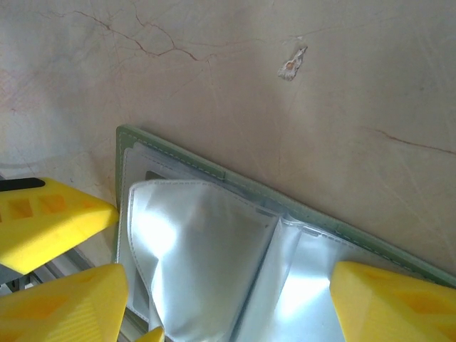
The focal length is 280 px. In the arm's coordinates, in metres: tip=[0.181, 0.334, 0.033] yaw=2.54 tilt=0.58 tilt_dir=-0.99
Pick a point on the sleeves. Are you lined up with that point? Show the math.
Sleeves: at (199, 249)
Going straight down, the gripper lands at: (249, 256)
Gap right in the picture ~ -0.024 m
Gap up in the picture ~ -0.004 m
Picture right, in the arm's axes = (cos(yaw), sin(yaw)) = (cos(2.54), sin(2.54)) = (-0.824, 0.566)
Picture up, in the arm's axes = (-sin(yaw), cos(yaw)) = (-0.566, -0.824)
Move = gap right * picture right + gap up * picture up = -0.024 * (-0.824, 0.566) + (-0.004) * (-0.566, -0.824) = (0.022, -0.010) m
Goal = tip + move = (0.181, 0.334) + (0.022, -0.010) = (0.203, 0.324) m
Distance to move = sqrt(0.022**2 + (-0.010)**2) = 0.024 m
Lined up (within 0.02 m)? 0.024 >= 0.02, so no
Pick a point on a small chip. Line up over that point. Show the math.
Small chip: at (292, 63)
Going straight down, the gripper lands at: (249, 256)
Gap right in the picture ~ 0.011 m
Gap up in the picture ~ 0.068 m
Picture right, in the arm's axes = (cos(yaw), sin(yaw)) = (cos(2.54), sin(2.54)) = (-0.824, 0.566)
Picture up, in the arm's axes = (-sin(yaw), cos(yaw)) = (-0.566, -0.824)
Move = gap right * picture right + gap up * picture up = 0.011 * (-0.824, 0.566) + 0.068 * (-0.566, -0.824) = (-0.048, -0.050) m
Goal = tip + move = (0.181, 0.334) + (-0.048, -0.050) = (0.133, 0.284) m
Distance to move = sqrt((-0.048)**2 + (-0.050)**2) = 0.069 m
Lined up before moving (within 0.02 m)? 0.069 >= 0.02, so no
